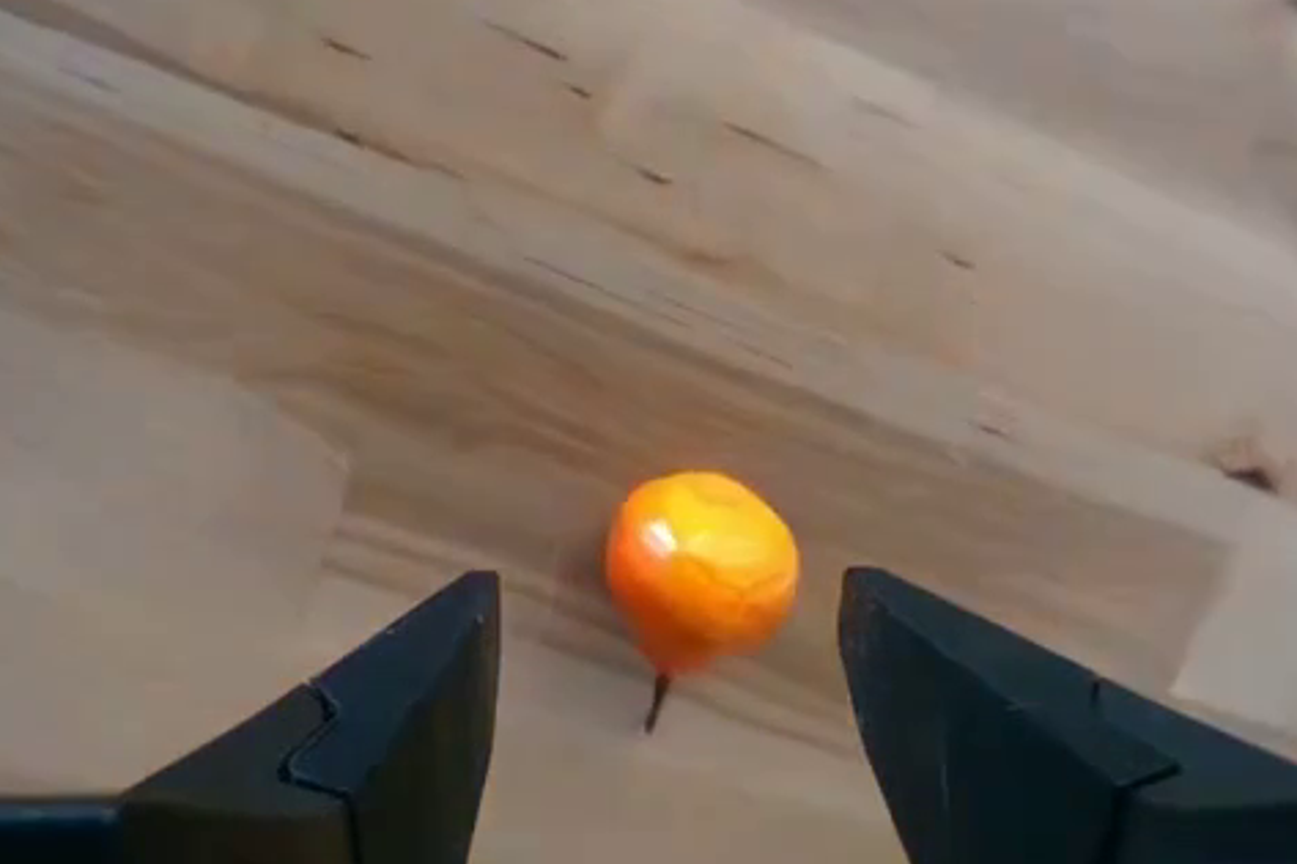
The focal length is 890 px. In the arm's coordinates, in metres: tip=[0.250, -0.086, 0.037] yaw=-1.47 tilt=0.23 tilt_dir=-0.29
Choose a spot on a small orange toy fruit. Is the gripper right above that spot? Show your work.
Small orange toy fruit: pixel (703, 547)
Where the gripper would land: (645, 528)
Offset right in the picture ~ 0.009 m
Offset up in the picture ~ -0.003 m
Picture right, in the arm's axes = (cos(yaw), sin(yaw)) = (cos(-1.47), sin(-1.47)) = (0.101, -0.995)
Picture up, in the arm's axes = (-sin(yaw), cos(yaw)) = (0.995, 0.101)
Move = offset right * picture right + offset up * picture up = 0.009 * (0.101, -0.995) + (-0.003) * (0.995, 0.101) = (-0.002, -0.009) m
Target = tip + move = (0.250, -0.086) + (-0.002, -0.009) = (0.248, -0.095) m
Distance to move = sqrt((-0.002)**2 + (-0.009)**2) = 0.009 m
Lined up (within 0.02 m)? 0.009 < 0.02, so yes
